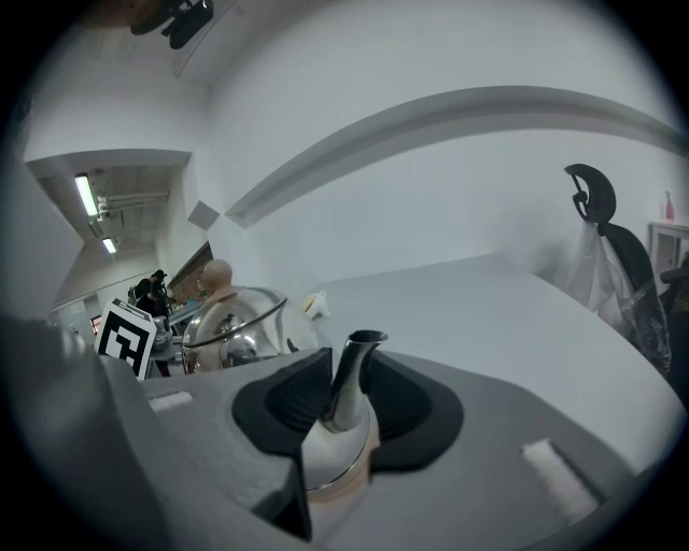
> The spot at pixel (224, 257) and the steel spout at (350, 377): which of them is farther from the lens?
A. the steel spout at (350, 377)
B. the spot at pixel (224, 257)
B
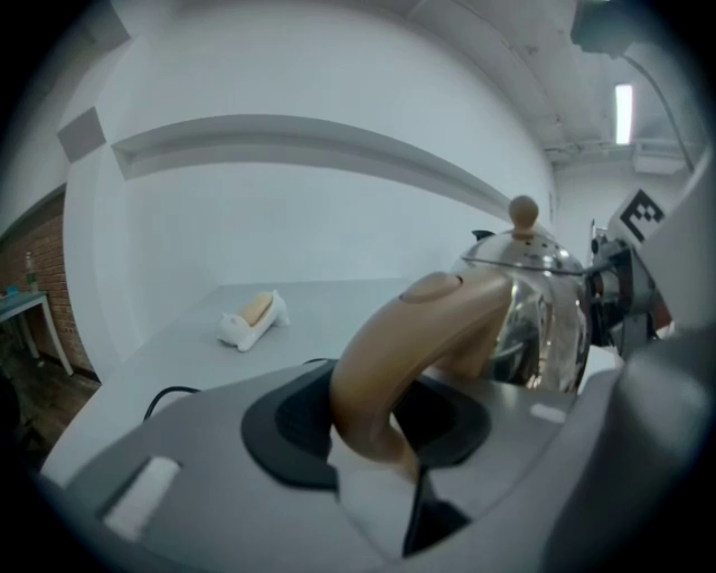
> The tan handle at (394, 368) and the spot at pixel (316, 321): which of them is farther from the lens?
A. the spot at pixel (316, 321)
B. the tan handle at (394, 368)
A
